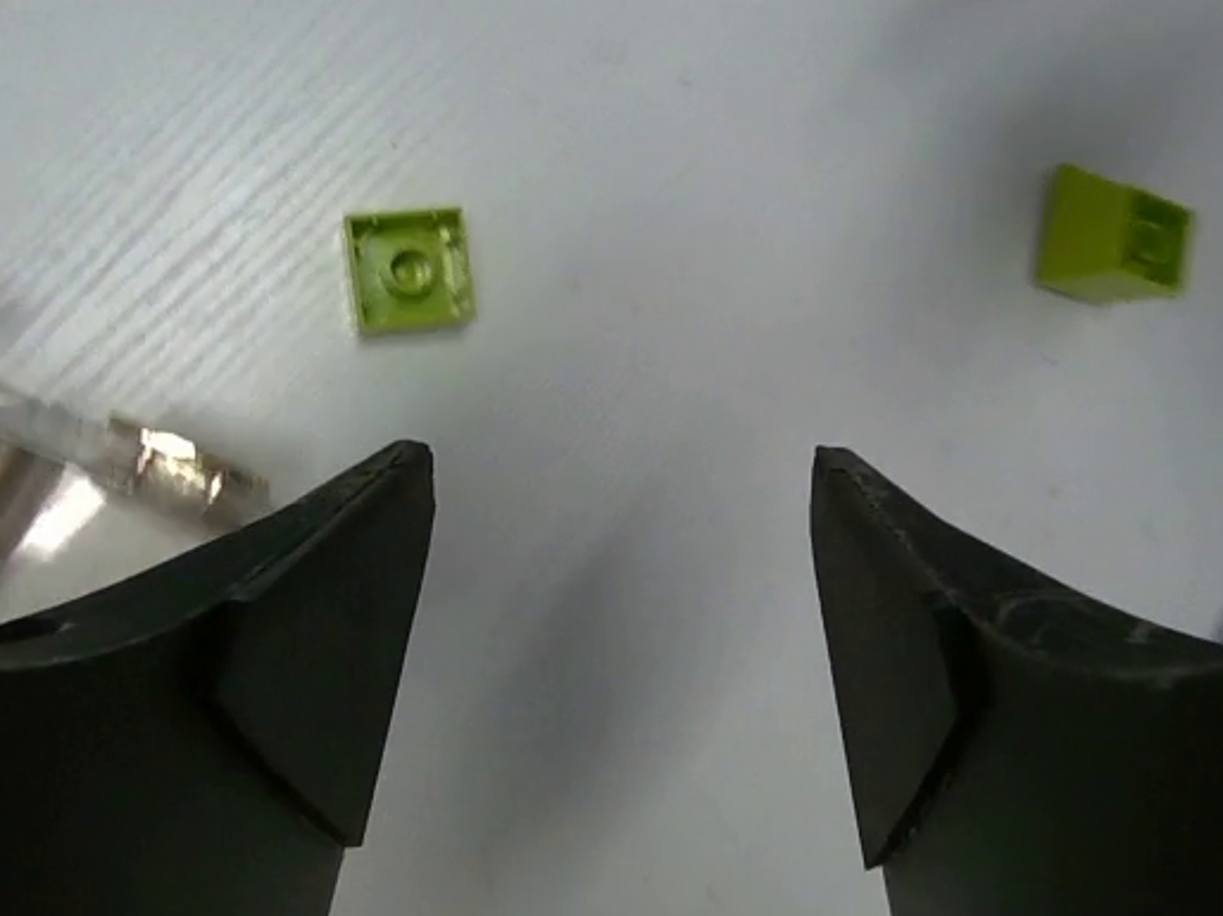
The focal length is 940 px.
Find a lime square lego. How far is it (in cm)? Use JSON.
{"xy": [408, 255], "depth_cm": 26.0}
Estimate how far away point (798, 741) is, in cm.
31.6
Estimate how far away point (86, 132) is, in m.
0.248
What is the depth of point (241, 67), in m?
0.261
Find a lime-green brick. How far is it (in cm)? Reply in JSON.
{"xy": [1114, 239], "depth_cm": 32.0}
